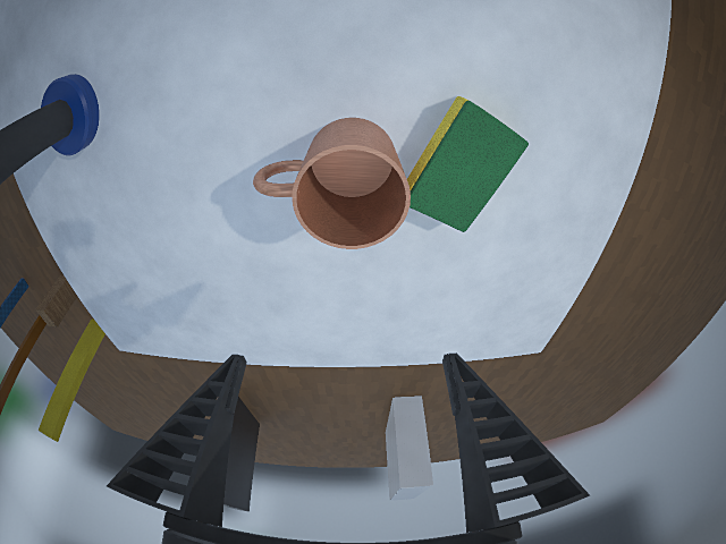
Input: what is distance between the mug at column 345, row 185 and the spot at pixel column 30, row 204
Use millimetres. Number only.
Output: 477
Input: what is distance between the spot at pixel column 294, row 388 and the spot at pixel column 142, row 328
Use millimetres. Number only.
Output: 1706
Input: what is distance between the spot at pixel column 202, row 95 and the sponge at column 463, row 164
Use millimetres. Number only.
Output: 233
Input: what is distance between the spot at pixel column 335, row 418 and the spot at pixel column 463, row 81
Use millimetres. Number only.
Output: 2584
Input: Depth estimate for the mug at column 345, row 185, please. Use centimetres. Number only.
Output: 27.0
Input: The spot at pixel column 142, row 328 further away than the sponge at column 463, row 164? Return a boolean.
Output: true
